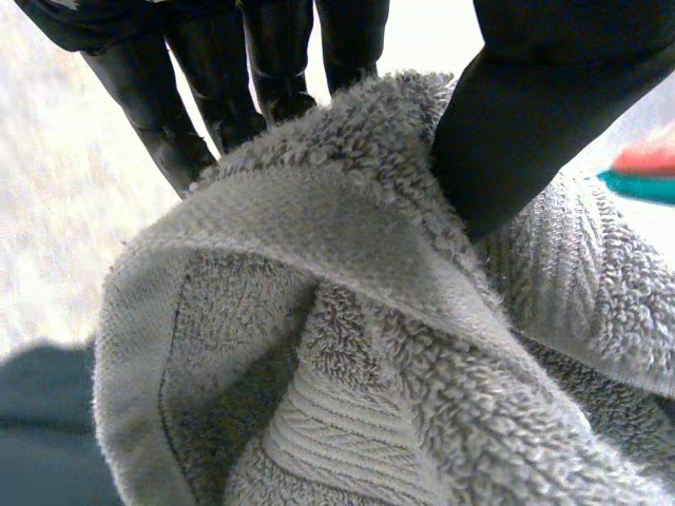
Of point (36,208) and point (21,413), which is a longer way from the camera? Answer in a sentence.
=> Of point (36,208) and point (21,413), the more remote from the camera is point (36,208).
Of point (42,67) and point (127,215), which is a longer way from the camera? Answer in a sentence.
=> Of point (42,67) and point (127,215), the more remote from the camera is point (127,215).
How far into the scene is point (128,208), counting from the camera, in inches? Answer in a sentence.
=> From the viewpoint of this photo, point (128,208) is 26in away.
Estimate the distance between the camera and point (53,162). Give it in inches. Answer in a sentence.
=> From the lens, point (53,162) is about 24in away.
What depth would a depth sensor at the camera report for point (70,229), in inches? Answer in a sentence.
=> The photo places point (70,229) at a depth of 25in.
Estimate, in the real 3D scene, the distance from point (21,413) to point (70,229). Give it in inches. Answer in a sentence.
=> The vector from point (21,413) to point (70,229) has a length of 16in.
